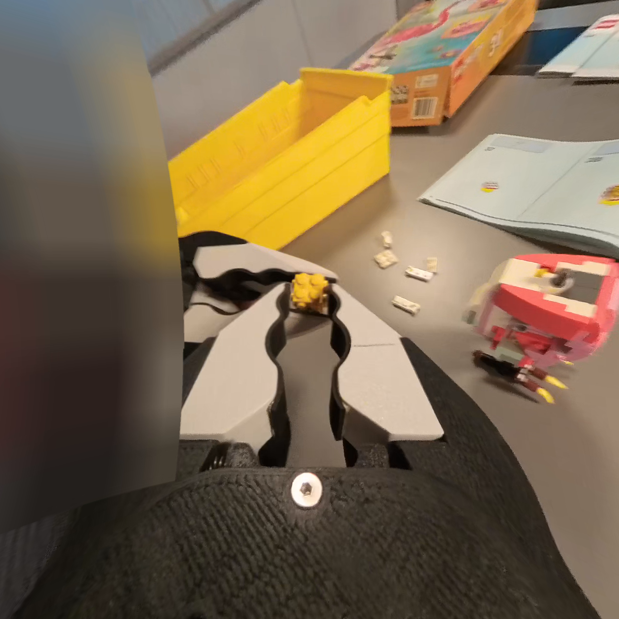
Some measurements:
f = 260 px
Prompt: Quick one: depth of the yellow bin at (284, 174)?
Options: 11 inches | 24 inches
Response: 11 inches

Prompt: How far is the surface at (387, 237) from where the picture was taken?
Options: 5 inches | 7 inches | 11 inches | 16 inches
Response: 11 inches

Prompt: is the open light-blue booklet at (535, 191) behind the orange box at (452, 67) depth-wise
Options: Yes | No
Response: No

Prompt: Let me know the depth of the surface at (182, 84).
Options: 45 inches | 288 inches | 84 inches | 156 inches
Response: 84 inches

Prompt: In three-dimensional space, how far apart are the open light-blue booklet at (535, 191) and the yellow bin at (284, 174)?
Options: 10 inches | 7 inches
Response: 10 inches

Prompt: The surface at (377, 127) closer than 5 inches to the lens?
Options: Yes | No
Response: No

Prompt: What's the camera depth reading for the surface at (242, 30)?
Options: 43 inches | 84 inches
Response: 84 inches

